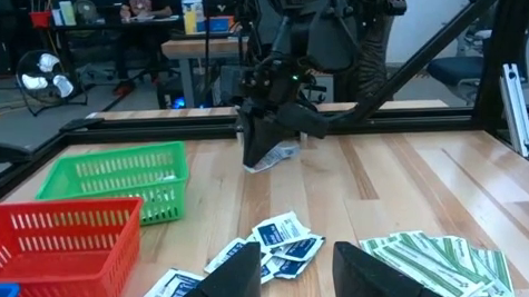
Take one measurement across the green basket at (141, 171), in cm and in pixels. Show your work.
Actual size ≈ 15.1 cm
Opposite edges: (37, 198), (186, 180)
Size in the image = sqrt((186 - 37)^2 + (198 - 180)^2) = 150 px
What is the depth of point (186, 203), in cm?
44.9
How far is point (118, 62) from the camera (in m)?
3.677
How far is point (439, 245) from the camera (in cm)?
34.0
